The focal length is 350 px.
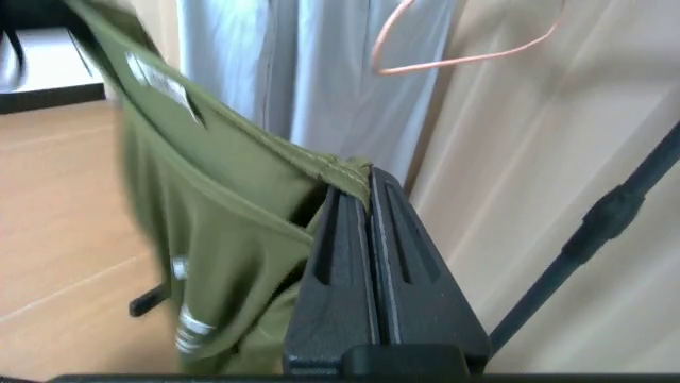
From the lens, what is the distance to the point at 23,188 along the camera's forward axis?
115.0 cm

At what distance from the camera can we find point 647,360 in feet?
2.03

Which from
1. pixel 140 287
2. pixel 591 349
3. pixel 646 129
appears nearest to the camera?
pixel 646 129

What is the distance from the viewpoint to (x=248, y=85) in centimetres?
43.2

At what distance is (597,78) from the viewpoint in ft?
1.61

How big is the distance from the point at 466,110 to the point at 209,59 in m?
0.43

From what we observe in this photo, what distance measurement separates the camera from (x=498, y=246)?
0.68m

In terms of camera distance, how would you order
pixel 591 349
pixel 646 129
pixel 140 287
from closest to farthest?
pixel 646 129, pixel 591 349, pixel 140 287

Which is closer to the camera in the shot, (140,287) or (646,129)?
(646,129)

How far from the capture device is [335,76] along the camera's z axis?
0.57 meters

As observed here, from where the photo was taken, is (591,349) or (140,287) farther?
(140,287)

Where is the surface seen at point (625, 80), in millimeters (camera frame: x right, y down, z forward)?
(394, -157, 473)

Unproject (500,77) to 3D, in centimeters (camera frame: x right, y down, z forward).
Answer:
(26.2, -18.9, 55.7)

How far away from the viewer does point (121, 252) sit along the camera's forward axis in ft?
3.37

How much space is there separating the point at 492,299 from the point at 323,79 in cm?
56.7

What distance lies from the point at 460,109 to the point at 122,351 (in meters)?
0.93

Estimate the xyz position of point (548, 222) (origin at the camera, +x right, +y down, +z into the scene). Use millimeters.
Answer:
(369, 51, 607)

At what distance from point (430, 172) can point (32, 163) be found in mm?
1419

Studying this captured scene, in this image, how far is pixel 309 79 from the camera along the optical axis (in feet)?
1.73

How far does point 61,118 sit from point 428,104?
5.239 ft

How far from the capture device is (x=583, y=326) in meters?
0.65

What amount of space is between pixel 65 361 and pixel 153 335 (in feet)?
0.60
